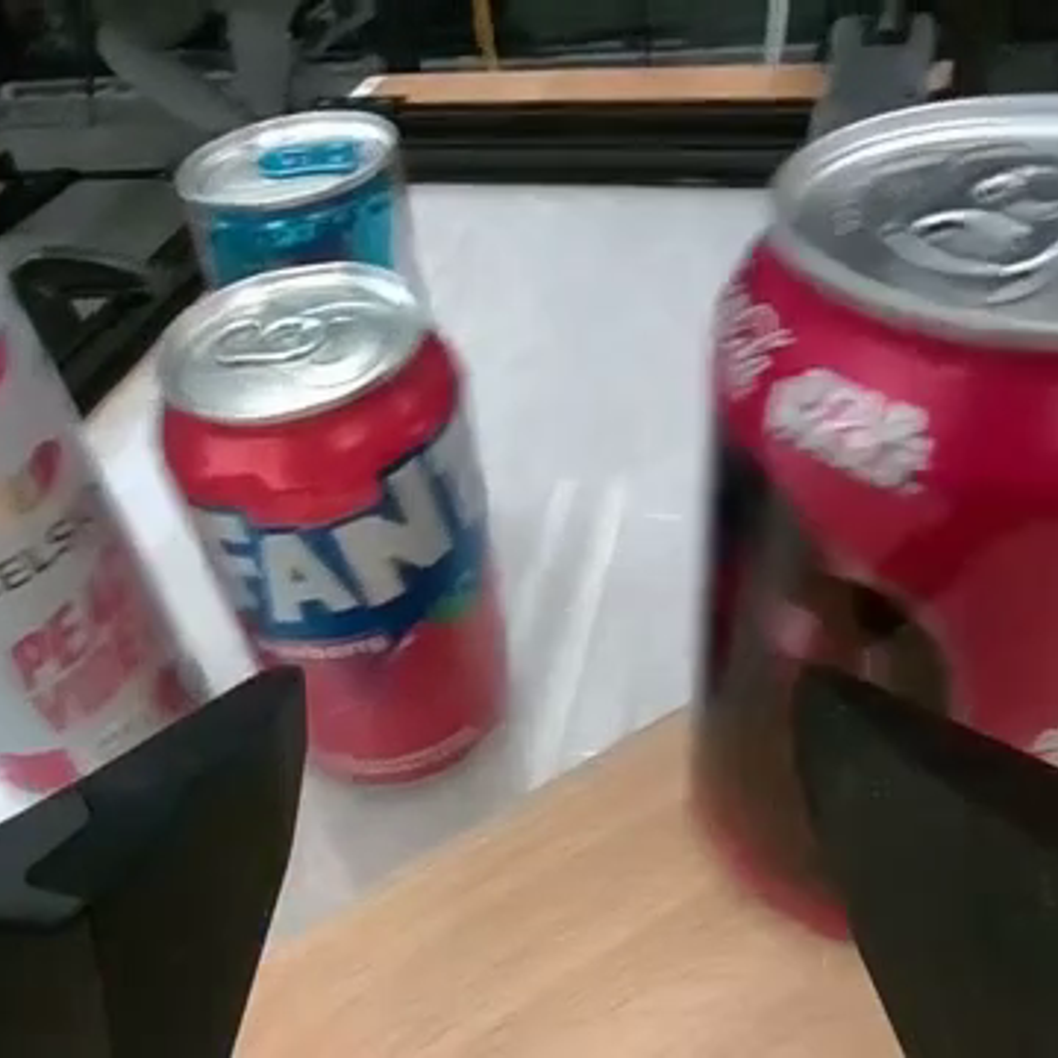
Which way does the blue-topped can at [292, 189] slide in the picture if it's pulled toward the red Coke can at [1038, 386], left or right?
Right
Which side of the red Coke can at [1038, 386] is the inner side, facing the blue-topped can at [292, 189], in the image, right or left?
Left
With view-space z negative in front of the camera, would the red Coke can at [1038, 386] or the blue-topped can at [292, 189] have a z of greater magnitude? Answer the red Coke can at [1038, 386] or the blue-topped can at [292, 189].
The blue-topped can
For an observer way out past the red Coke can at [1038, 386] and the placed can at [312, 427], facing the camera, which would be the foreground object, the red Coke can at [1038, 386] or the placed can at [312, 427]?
The placed can
